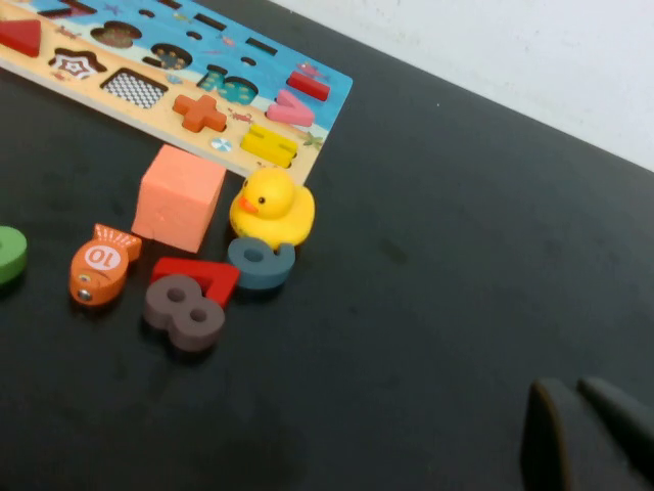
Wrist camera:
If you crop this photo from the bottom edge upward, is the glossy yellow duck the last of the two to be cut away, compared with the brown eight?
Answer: Yes
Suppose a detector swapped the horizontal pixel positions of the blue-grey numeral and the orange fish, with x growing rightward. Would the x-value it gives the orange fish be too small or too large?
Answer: Too large
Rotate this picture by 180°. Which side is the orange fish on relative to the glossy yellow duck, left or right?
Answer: Right
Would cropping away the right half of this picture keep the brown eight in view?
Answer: Yes
